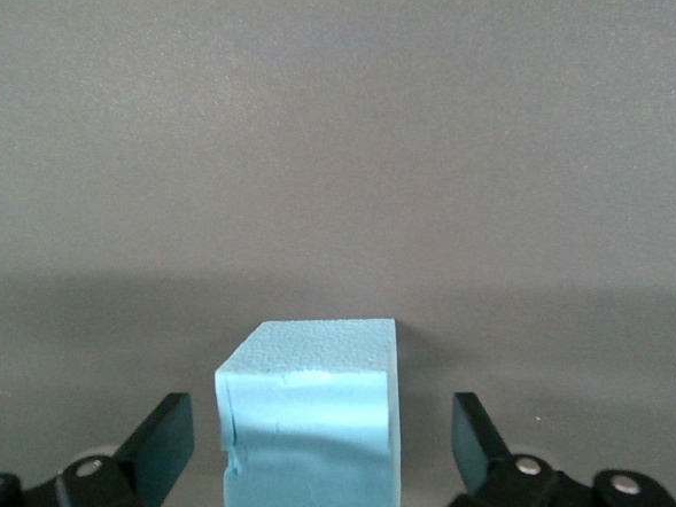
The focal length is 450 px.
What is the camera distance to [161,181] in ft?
0.625

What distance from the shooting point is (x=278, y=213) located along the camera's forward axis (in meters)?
0.188

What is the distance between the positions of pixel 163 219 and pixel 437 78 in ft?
0.422

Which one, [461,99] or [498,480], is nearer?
[498,480]

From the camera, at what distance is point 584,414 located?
187mm

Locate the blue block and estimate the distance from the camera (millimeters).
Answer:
(311, 421), 133 millimeters

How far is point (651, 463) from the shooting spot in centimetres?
18.8

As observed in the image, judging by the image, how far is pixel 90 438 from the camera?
213 mm

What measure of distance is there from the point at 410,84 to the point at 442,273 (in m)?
0.077

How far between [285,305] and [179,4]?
0.131 metres

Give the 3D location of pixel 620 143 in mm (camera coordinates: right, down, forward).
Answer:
(110, -43, 170)

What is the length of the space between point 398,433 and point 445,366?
3.7 centimetres

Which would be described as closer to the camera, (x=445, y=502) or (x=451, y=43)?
(x=451, y=43)

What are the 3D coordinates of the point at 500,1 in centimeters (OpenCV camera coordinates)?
(6.2, -9.6, 16.7)

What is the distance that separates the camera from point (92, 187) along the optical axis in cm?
19.4

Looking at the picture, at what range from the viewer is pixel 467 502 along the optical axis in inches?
3.38

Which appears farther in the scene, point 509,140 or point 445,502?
point 445,502

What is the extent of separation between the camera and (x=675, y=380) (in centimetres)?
18.1
